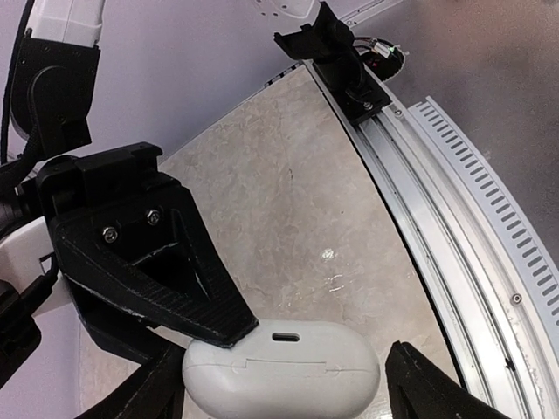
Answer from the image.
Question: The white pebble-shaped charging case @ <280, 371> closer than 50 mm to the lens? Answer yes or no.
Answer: no

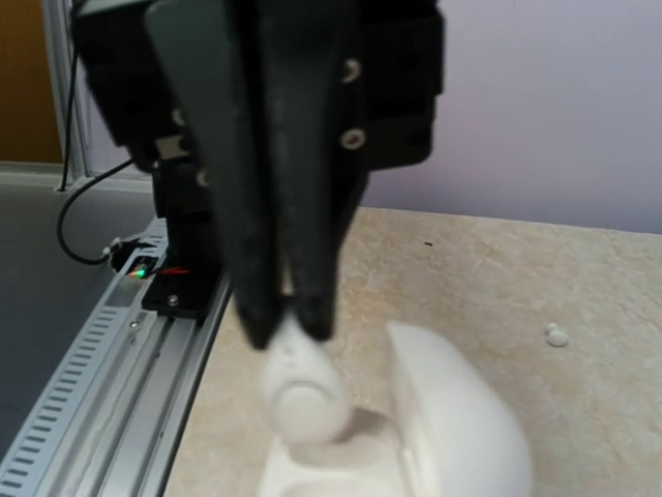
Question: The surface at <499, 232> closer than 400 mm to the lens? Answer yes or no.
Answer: no

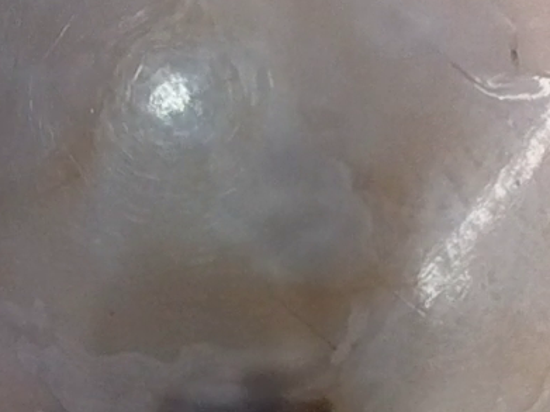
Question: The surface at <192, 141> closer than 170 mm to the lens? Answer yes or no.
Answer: yes

